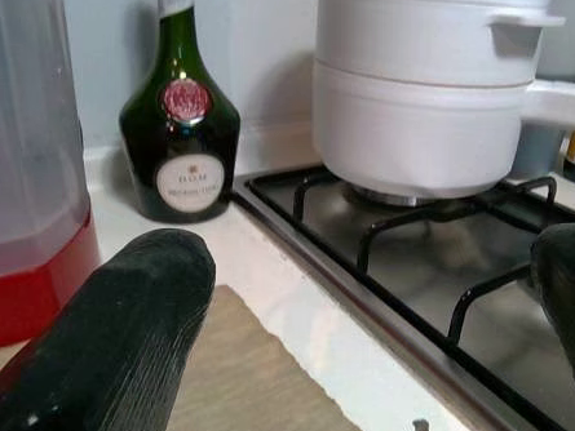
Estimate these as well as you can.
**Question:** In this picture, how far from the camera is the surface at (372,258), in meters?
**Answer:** Approx. 0.414 m.

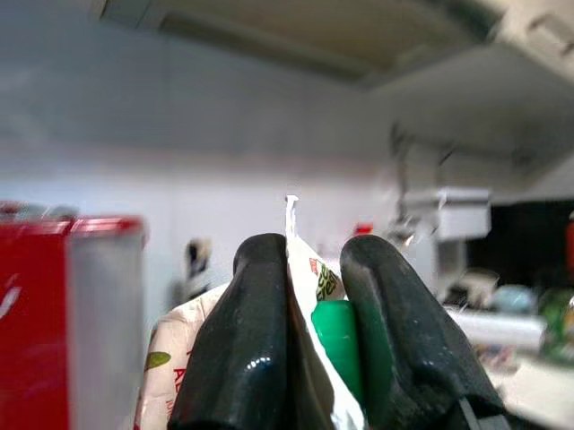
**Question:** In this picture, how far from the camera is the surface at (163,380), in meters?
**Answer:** Approx. 0.080 m.

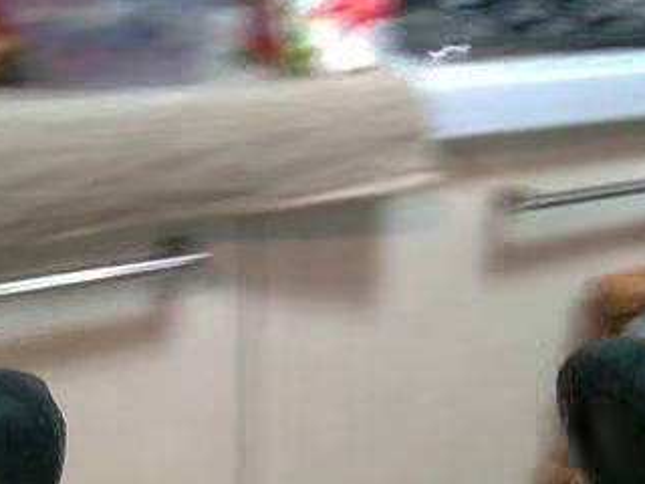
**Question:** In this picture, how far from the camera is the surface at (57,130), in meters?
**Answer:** Approx. 0.425 m.

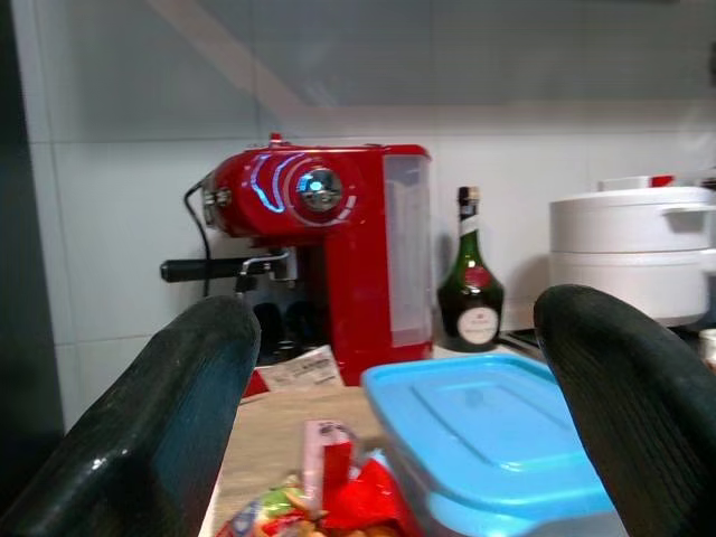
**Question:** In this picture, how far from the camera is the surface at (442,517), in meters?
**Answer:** Approx. 0.167 m.

